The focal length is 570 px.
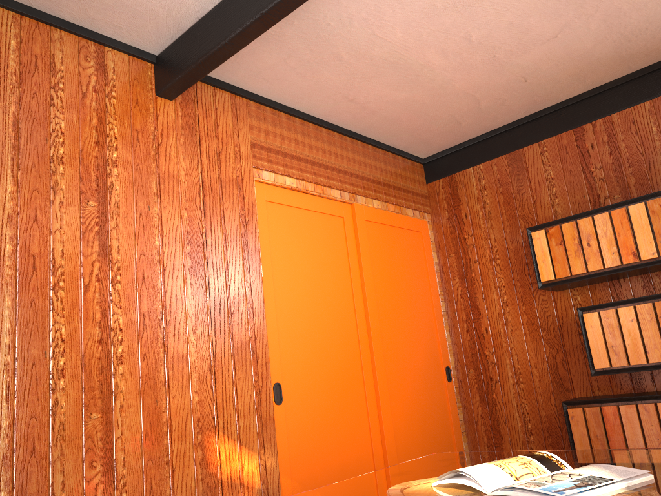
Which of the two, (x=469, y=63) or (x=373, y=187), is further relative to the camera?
(x=373, y=187)

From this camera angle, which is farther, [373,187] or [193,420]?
[373,187]

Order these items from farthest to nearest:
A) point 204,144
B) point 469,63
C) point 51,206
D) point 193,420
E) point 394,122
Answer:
point 394,122 → point 469,63 → point 204,144 → point 193,420 → point 51,206

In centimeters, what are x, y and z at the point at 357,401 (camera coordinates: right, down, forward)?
(16, 90, 336)

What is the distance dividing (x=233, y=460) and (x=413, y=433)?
144 centimetres

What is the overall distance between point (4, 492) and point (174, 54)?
1.91 meters

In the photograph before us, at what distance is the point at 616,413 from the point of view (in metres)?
3.11

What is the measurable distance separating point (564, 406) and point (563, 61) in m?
1.99

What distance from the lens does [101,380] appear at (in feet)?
7.29

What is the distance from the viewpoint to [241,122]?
3.14 metres

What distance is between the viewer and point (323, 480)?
301 cm

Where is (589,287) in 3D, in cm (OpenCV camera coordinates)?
(162, 24, 358)

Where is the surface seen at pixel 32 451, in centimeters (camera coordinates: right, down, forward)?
(-103, 71, 198)

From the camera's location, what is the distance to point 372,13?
8.76 ft

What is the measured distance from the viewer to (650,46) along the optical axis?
324 cm

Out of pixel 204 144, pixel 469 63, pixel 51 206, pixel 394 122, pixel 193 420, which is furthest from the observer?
pixel 394 122

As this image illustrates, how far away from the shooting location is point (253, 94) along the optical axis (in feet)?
10.6

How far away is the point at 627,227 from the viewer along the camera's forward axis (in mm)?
3170

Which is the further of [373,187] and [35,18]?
[373,187]

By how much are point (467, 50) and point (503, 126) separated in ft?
3.72

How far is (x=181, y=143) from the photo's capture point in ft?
9.17

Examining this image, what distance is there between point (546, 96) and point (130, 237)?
2.74m

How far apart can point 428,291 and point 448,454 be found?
7.12ft
